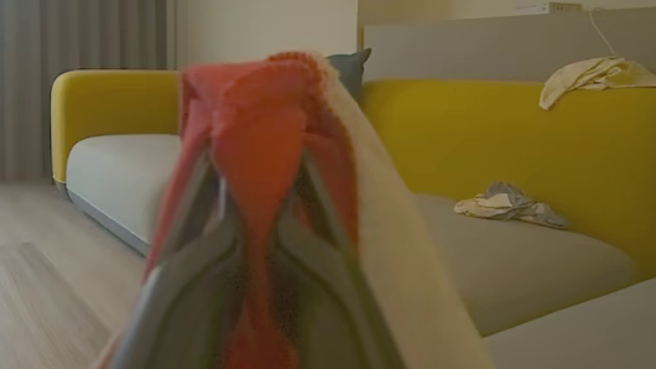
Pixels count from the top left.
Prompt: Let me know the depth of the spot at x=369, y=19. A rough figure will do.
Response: I'd estimate 93 in.

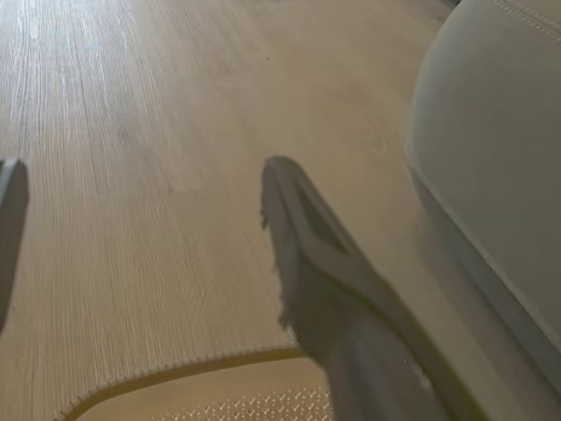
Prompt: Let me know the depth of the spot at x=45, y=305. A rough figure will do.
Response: I'd estimate 27 in.

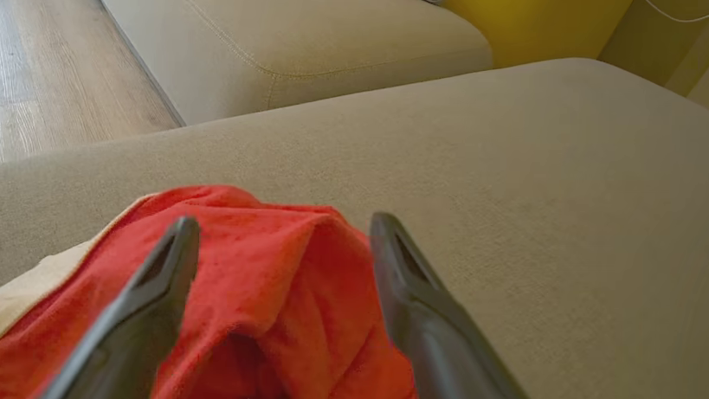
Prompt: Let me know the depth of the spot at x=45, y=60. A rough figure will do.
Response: I'd estimate 41 in.

